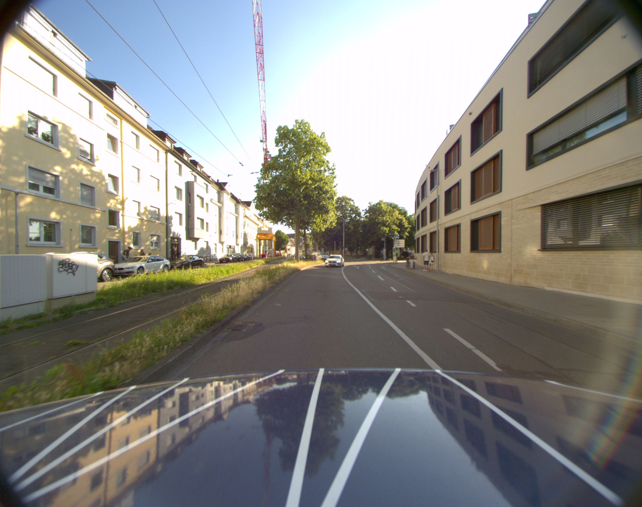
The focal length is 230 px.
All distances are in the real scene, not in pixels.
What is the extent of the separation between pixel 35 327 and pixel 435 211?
24541 millimetres

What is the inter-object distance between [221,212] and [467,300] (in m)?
43.1

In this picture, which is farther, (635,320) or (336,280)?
(336,280)

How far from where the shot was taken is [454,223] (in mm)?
16484

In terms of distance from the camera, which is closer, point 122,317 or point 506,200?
point 122,317

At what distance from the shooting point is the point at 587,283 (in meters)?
7.32

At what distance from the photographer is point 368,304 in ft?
28.3

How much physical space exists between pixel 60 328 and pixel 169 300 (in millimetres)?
3229

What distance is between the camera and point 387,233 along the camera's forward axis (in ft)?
187

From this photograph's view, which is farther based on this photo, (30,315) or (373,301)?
(373,301)

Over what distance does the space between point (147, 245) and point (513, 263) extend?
1133 inches

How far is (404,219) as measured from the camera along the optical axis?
75.1 metres

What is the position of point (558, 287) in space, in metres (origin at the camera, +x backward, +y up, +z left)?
(-8.20, -1.15, -8.60)

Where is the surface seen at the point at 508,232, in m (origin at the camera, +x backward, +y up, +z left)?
(-10.52, 1.10, -8.69)

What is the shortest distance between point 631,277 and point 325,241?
6405cm

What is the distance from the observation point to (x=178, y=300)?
8.47 meters

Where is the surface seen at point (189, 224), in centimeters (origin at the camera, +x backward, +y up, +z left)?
(-3049, 430, 1797)

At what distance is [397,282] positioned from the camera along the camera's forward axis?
653 inches

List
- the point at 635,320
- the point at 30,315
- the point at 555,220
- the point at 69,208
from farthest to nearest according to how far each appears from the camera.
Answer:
1. the point at 69,208
2. the point at 555,220
3. the point at 635,320
4. the point at 30,315

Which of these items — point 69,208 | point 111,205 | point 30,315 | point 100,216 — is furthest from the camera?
point 111,205

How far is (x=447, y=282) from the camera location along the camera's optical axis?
16.2 metres

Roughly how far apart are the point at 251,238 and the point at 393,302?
66121mm

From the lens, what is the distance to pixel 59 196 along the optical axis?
46.6 feet
